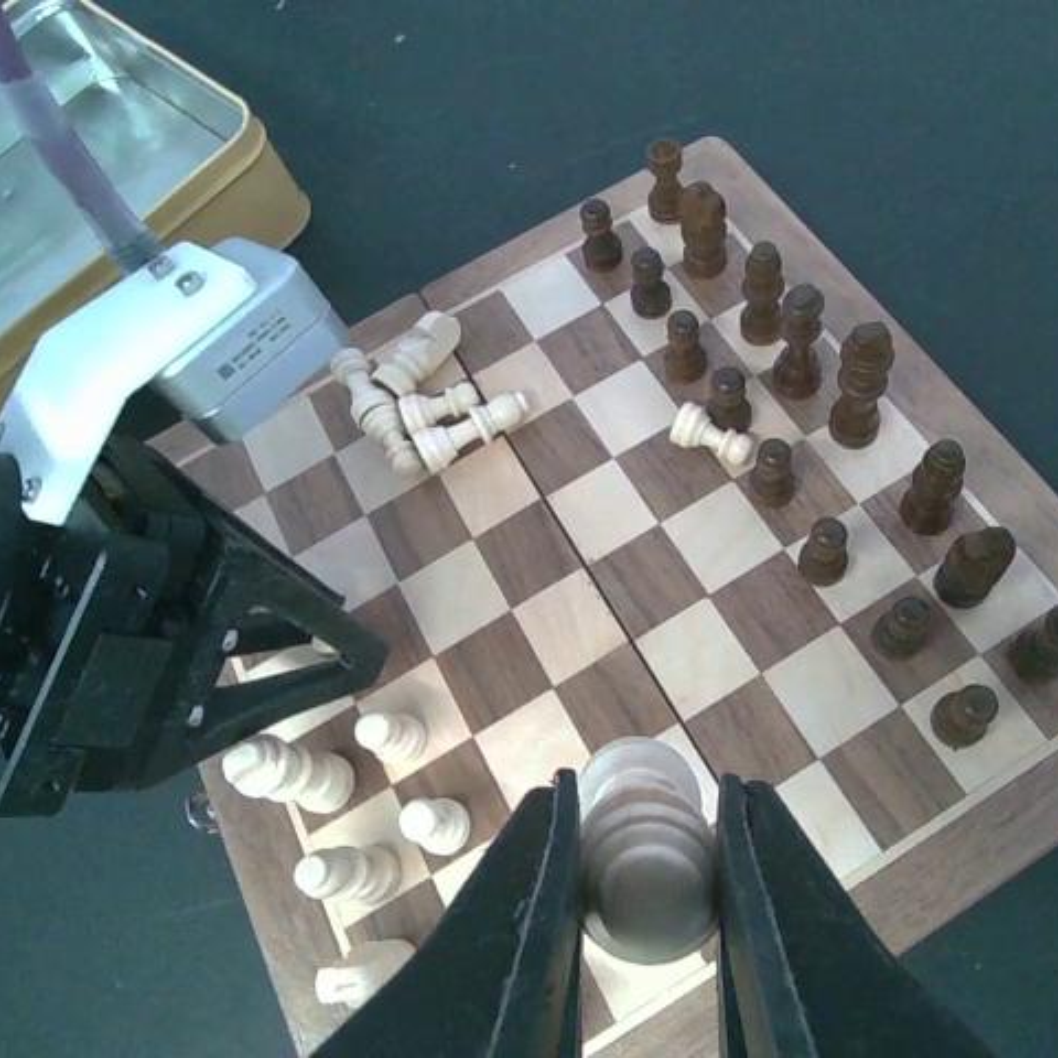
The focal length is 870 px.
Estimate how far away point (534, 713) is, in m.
0.273
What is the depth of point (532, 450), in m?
0.311
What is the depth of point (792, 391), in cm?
30.2
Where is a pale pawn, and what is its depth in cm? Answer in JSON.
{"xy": [437, 825], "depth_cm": 24.1}
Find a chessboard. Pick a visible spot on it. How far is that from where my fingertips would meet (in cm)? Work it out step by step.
Where the fingertips would meet: pixel (646, 831), depth ≈ 9.6 cm
Chessboard: pixel (578, 589), depth ≈ 28.7 cm
Forward = object depth - fingertip depth = 28.7 - 9.6 = 19.1 cm
Right of the fingertips ≈ -1.7 cm
Down from the fingertips ≈ -1.4 cm
Total distance = √(forward² + right² + down²) = √(19.1² + (-1.7)² + (-1.4)²) = 19.2 cm
